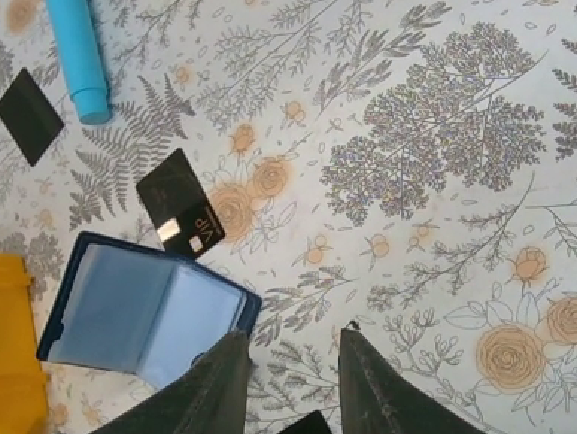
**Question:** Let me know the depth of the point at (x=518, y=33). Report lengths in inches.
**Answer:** 14.2 in

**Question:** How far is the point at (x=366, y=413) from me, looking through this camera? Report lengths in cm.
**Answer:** 9.2 cm

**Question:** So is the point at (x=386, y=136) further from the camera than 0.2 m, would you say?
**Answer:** yes

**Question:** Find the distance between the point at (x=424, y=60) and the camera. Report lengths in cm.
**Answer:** 38.7 cm

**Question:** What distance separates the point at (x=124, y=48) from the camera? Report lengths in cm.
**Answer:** 50.8 cm

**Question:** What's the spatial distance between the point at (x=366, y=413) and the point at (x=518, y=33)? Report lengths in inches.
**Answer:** 13.0 in

